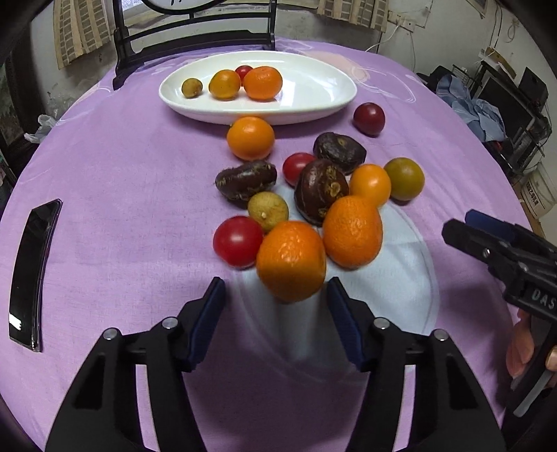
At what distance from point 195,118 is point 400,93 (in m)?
0.38

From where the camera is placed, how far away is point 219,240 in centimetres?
11.7

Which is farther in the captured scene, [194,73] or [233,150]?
[194,73]

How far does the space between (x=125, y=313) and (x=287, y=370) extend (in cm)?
10.8

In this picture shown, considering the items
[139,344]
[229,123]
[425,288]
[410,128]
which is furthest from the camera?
[410,128]

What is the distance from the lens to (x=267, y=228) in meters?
0.13

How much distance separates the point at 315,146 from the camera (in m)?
0.17

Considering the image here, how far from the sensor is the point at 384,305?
0.12 m

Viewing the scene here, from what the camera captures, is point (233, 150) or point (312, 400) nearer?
point (312, 400)

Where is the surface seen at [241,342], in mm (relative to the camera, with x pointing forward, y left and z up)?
(108, 19, -65)

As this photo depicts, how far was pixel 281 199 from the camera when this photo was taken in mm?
134

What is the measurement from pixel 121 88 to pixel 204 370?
1.599 feet

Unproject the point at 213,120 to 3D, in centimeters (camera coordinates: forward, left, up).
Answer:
(17.4, 5.7, 10.0)

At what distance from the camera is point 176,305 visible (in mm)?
115

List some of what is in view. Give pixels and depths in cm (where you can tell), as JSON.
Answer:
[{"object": "black phone", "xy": [31, 271]}, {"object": "white oval plate", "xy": [313, 101]}, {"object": "dark red fruit", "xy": [369, 118], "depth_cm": 19.8}]

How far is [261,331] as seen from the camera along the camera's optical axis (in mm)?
113

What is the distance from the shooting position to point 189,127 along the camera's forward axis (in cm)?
19.6

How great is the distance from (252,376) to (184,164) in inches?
6.70
